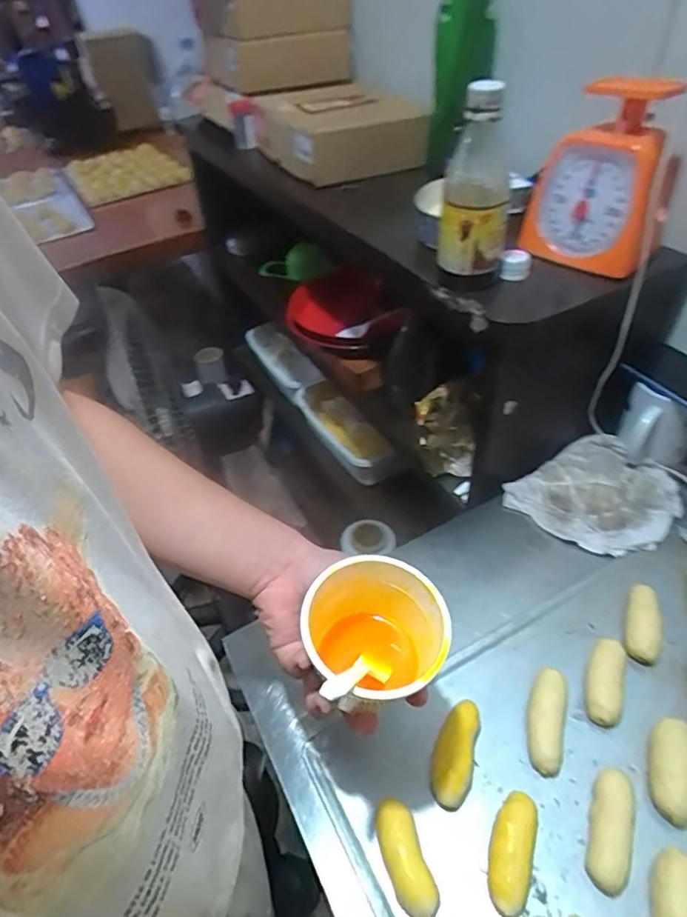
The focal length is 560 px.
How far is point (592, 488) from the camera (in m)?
0.622
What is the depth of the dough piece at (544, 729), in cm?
46.0
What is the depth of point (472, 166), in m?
0.482
